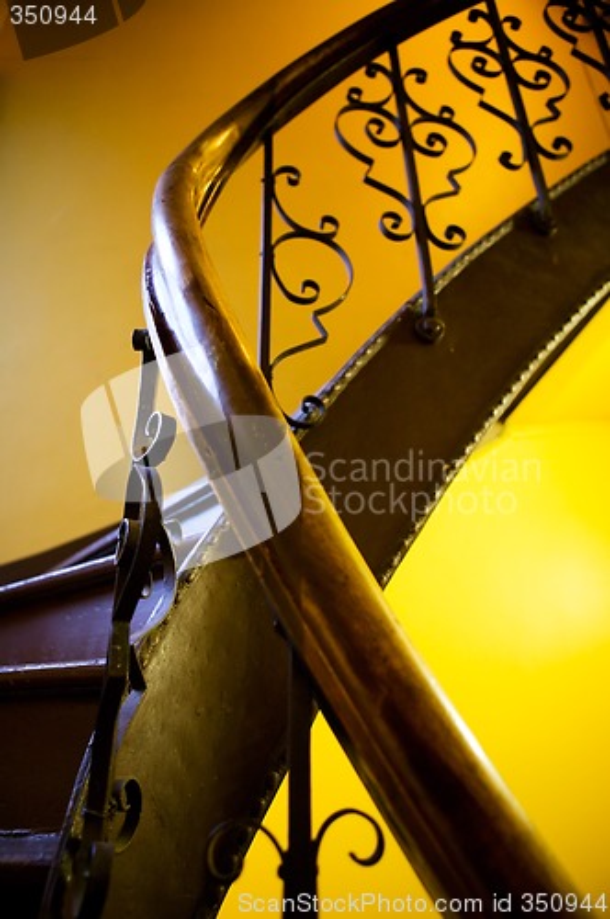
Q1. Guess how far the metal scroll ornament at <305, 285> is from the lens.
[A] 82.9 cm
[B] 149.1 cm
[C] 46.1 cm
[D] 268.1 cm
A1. D

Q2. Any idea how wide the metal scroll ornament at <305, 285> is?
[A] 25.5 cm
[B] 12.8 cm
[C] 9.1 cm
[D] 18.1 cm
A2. A

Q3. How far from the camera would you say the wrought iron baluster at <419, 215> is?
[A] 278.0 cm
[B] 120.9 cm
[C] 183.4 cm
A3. A

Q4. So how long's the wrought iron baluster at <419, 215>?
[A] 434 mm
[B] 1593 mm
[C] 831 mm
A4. C

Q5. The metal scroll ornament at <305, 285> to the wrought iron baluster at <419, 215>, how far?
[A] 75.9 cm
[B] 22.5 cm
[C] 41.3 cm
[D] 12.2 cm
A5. C

